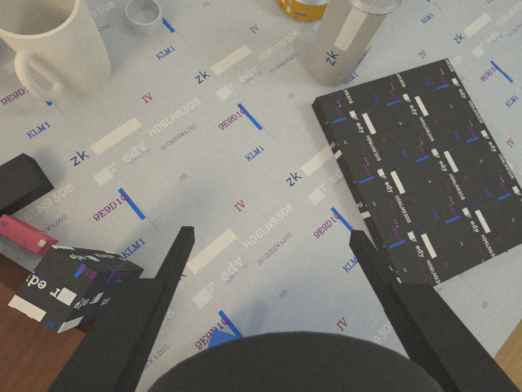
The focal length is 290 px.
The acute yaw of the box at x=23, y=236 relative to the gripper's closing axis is 27 degrees.
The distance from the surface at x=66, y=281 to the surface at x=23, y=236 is 138 millimetres.
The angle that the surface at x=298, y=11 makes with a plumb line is 0 degrees.
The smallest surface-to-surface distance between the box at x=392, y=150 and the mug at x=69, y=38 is 249 millimetres.
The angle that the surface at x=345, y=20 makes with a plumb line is 0 degrees.
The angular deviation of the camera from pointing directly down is 15 degrees.
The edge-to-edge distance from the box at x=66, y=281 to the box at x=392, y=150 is 253 millimetres.
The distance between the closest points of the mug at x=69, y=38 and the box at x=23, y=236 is 120 millimetres.
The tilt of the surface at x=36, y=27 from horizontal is 86 degrees.
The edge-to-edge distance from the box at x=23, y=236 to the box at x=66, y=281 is 54 millimetres.
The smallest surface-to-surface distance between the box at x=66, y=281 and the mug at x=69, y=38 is 165 millimetres.
